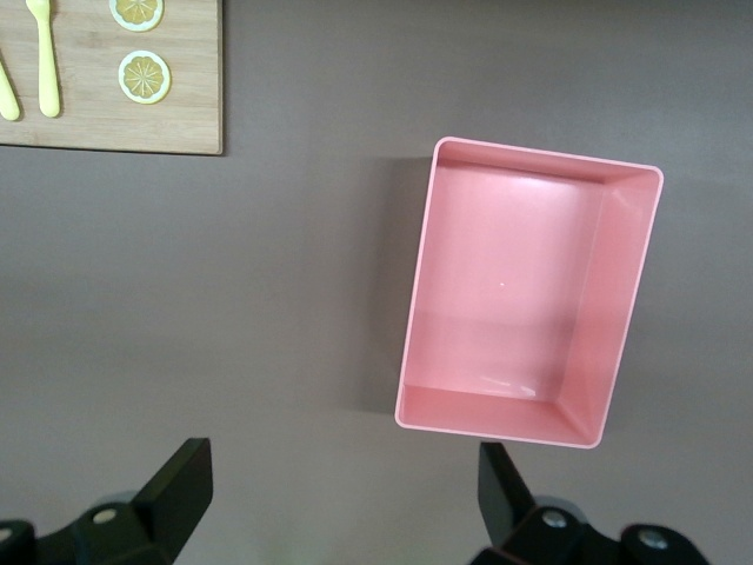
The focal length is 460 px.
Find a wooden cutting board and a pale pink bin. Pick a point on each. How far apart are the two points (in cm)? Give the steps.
Wooden cutting board: at (98, 118), depth ≈ 54.0 cm
Pale pink bin: at (534, 238), depth ≈ 57.6 cm
Difference in the image plane ≈ 55.1 cm
Depth difference = 57.6 - 54.0 = 3.6 cm
Total distance = √(difference in the image plane² + depth difference²) = √(55.1² + 3.6²) = 55.2 cm
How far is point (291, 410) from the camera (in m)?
0.620
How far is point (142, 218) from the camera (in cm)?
57.3
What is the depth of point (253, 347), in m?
0.604
